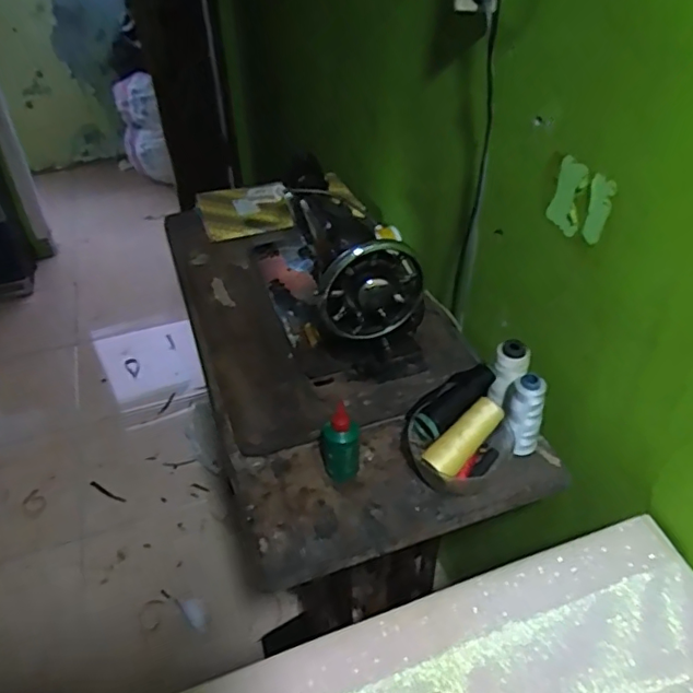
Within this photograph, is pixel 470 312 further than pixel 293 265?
No

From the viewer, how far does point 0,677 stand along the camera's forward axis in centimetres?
127.7

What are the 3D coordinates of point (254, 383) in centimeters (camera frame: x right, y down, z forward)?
(-12.6, 4.9, 83.1)

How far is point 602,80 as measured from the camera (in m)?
0.62

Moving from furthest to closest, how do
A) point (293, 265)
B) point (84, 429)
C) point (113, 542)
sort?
point (84, 429), point (113, 542), point (293, 265)

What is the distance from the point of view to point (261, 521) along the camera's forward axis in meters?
0.70

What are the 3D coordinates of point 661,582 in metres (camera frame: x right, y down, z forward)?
(0.321, 0.239, 0.628)

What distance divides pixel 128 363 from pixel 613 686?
5.790 feet

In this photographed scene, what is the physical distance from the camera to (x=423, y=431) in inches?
29.22

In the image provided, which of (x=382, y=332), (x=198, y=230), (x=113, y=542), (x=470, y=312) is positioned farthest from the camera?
(x=113, y=542)

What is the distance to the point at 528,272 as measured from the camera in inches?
32.02

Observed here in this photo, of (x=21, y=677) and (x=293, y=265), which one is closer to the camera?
(x=293, y=265)

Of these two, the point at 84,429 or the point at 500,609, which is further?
the point at 84,429

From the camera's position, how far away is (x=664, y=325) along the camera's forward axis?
610 mm

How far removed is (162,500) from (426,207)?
1.06 m

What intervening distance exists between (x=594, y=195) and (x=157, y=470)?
1.39 meters

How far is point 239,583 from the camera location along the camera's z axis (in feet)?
4.63

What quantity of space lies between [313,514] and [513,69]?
22.40 inches

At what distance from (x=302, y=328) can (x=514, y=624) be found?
49.2 cm

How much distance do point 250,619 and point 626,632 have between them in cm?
95.4

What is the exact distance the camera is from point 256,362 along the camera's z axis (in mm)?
857

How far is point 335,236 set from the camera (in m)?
0.84

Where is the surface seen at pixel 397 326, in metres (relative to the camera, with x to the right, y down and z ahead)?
(0.066, -0.027, 0.797)
